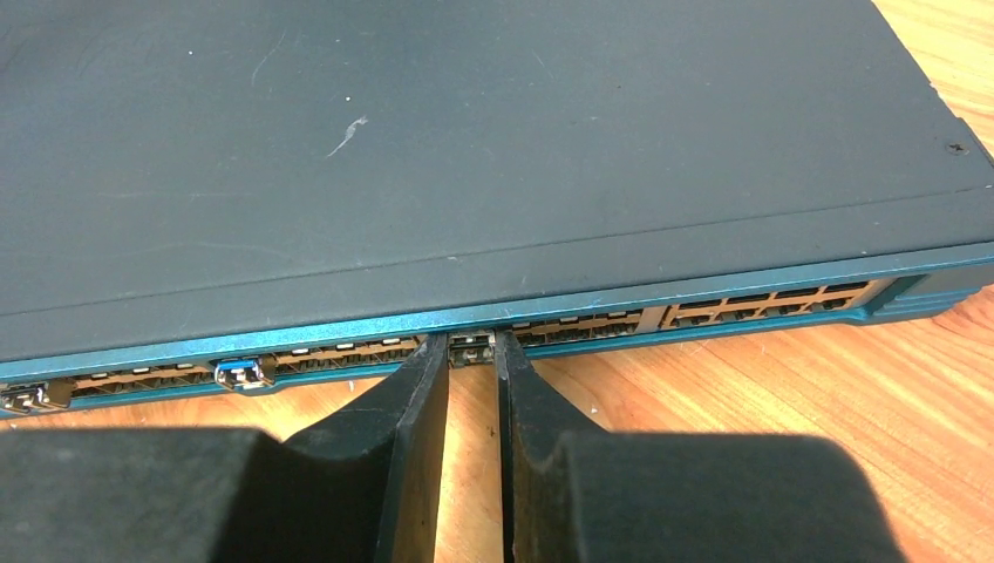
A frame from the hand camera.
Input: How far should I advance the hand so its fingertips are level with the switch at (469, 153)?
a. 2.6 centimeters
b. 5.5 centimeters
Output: b
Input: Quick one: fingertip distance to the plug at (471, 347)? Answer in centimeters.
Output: 0.6 centimeters
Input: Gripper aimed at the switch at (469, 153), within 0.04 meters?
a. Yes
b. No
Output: a
